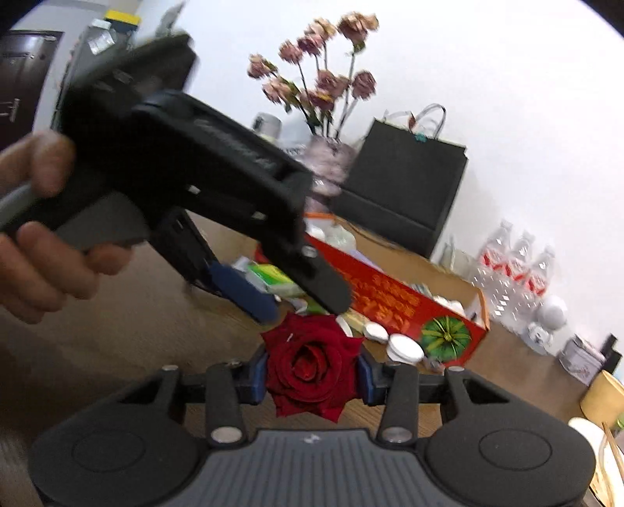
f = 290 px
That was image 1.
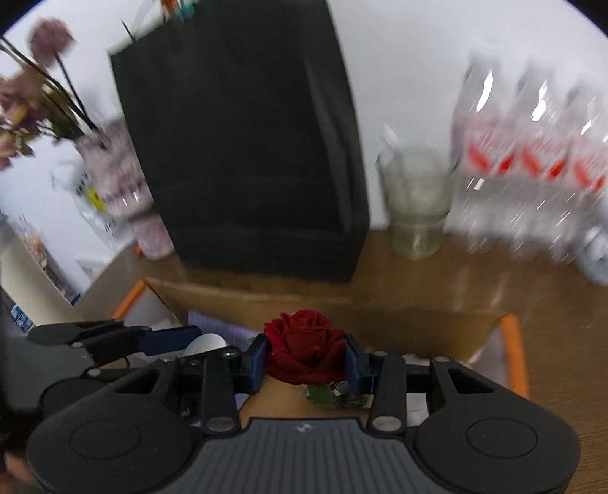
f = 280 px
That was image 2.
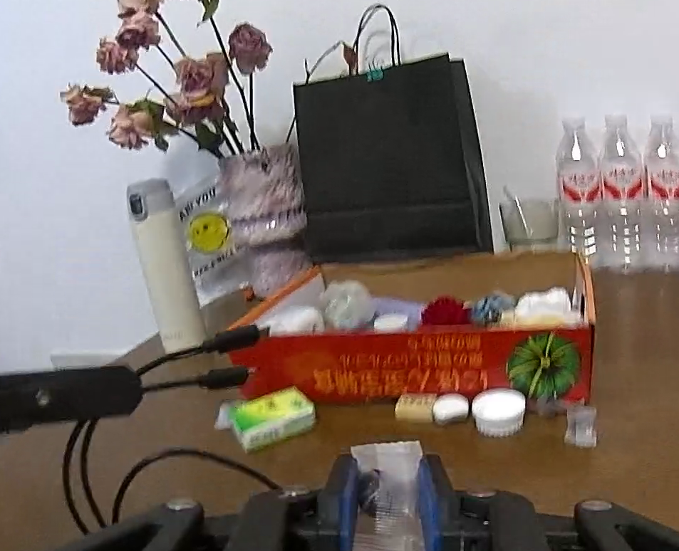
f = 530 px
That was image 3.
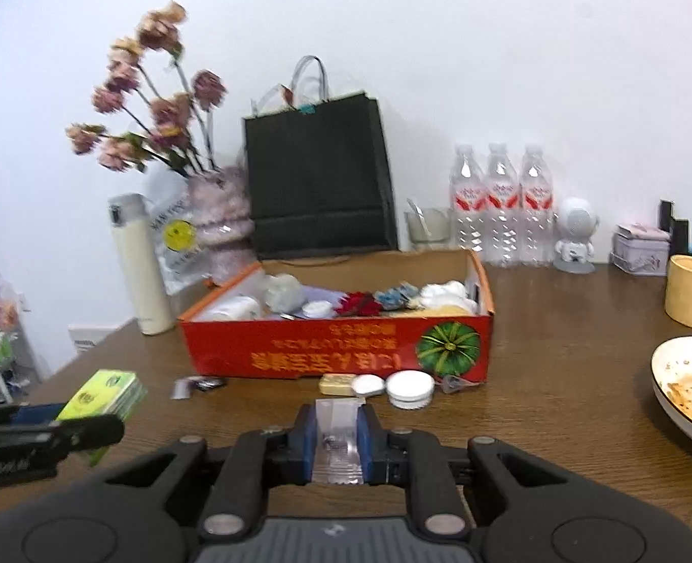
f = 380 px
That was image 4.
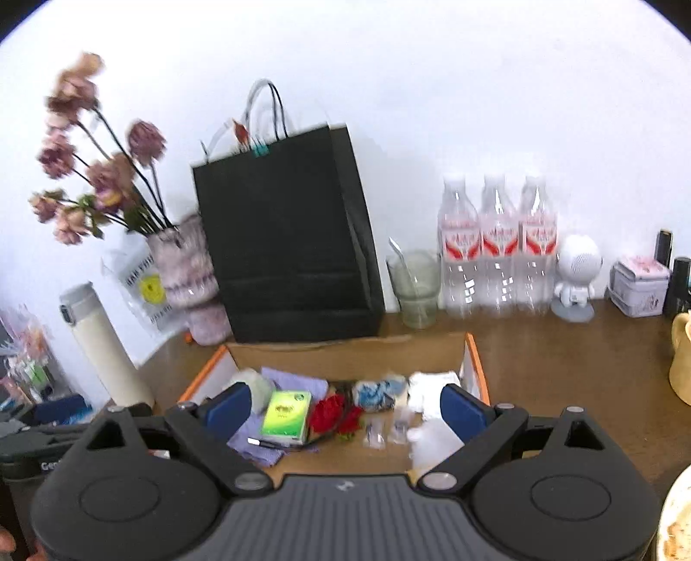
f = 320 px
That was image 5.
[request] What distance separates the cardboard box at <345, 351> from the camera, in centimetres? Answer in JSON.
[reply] {"estimate_cm": 39.4}
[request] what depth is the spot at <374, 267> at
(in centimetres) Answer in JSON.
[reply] {"estimate_cm": 51.4}
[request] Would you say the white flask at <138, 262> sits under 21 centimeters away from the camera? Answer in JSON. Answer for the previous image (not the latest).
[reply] {"estimate": false}
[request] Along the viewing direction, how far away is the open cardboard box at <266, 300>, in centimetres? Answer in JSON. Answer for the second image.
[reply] {"estimate_cm": 21.7}
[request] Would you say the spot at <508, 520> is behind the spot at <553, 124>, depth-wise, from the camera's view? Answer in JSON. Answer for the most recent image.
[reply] {"estimate": false}
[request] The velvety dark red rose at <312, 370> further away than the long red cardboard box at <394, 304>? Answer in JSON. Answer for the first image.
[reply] {"estimate": false}
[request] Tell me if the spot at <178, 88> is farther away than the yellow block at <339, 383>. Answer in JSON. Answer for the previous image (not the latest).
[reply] {"estimate": true}
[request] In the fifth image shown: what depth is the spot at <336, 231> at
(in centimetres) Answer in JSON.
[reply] {"estimate_cm": 41.3}
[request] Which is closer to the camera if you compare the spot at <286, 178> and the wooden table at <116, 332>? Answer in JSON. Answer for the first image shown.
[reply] {"estimate": "spot at <286, 178>"}
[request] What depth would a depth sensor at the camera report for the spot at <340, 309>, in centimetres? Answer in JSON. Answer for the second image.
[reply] {"estimate_cm": 19.6}
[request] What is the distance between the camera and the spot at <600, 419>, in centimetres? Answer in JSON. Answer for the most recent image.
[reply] {"estimate_cm": 26.5}
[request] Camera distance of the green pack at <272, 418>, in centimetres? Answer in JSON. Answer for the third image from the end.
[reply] {"estimate_cm": 42.3}
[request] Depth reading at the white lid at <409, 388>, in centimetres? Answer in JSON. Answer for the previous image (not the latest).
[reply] {"estimate_cm": 31.5}
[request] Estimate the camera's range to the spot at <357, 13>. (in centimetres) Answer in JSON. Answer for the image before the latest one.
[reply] {"estimate_cm": 60.1}
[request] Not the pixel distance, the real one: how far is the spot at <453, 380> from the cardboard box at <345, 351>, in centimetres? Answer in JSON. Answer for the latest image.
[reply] {"estimate_cm": 13.5}
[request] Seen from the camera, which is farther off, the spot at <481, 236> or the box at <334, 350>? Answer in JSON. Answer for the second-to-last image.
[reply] {"estimate": "spot at <481, 236>"}
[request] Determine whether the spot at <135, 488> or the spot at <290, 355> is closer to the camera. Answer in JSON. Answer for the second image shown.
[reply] {"estimate": "spot at <135, 488>"}
